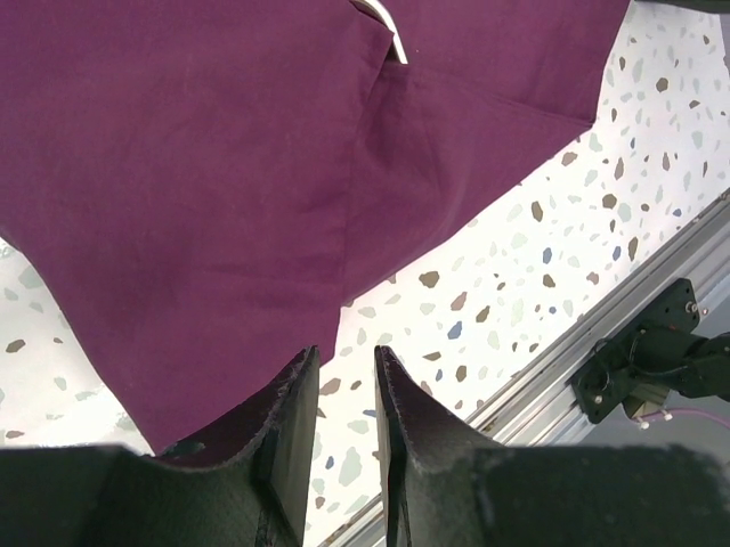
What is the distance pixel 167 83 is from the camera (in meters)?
0.238

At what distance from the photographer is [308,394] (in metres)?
0.129

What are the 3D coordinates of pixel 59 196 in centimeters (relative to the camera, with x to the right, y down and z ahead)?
(-16.0, -4.1, 22.5)

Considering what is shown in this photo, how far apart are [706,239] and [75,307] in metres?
0.642

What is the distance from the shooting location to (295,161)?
0.935 feet

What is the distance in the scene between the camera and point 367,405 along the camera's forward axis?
0.372 metres

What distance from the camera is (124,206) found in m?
0.237

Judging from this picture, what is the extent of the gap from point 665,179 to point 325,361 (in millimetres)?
438

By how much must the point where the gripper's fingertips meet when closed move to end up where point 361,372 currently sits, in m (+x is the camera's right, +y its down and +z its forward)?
(-0.001, 0.053, 0.216)

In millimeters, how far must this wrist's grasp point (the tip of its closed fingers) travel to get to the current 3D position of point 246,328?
135

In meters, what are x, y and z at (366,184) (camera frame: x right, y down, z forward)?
(-0.004, -0.064, 0.307)

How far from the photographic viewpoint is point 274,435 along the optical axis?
0.081 meters

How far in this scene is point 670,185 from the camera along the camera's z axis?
491mm

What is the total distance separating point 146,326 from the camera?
0.243 m

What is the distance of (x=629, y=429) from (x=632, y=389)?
6.0 centimetres

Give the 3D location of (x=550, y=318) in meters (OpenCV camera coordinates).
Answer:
(0.179, 0.041, 0.446)

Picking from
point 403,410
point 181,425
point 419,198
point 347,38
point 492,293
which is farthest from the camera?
point 492,293

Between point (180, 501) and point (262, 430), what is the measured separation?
0.112 feet

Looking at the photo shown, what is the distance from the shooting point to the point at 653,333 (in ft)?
1.559

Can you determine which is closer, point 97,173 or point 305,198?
point 97,173

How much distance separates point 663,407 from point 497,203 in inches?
14.11

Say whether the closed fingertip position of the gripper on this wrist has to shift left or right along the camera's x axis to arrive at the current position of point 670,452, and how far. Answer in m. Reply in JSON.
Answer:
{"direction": "right", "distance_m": 0.031}

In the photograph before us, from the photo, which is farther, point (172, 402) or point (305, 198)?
point (305, 198)

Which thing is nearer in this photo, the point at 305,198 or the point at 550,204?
the point at 305,198

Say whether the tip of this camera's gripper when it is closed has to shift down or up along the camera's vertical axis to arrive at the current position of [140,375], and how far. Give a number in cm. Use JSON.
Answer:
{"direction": "down", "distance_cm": 3.0}

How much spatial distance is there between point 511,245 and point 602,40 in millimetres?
209

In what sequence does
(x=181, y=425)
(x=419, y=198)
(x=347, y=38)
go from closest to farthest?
(x=181, y=425) < (x=347, y=38) < (x=419, y=198)
